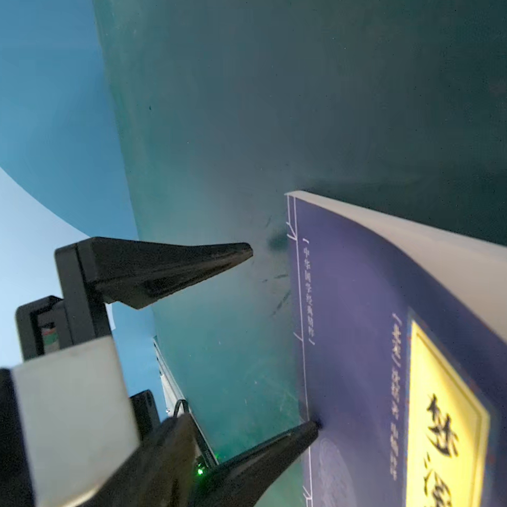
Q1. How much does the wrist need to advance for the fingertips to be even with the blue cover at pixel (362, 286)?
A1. Roughly 0.048 metres ahead of the tips.

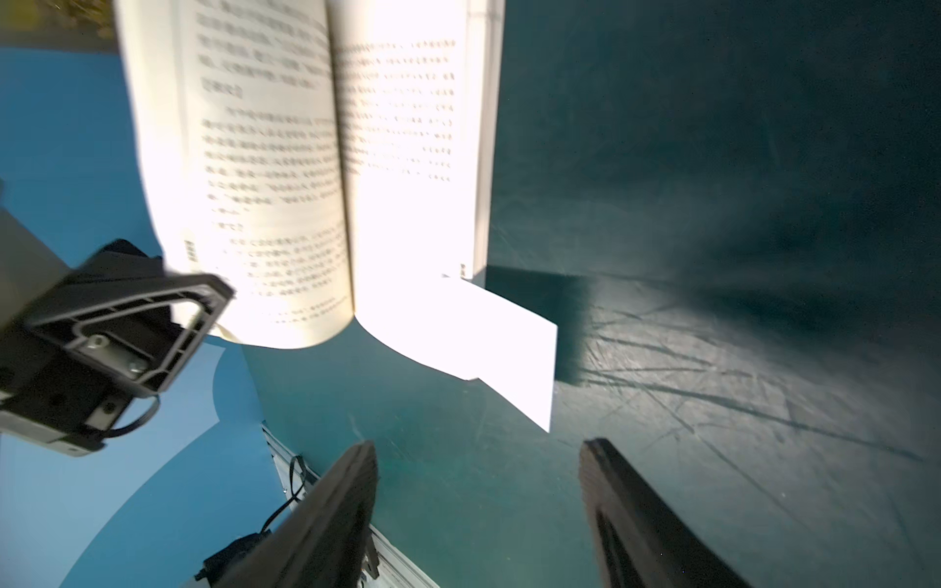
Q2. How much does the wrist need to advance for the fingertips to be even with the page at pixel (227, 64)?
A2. Roughly 0.100 metres ahead of the tips.

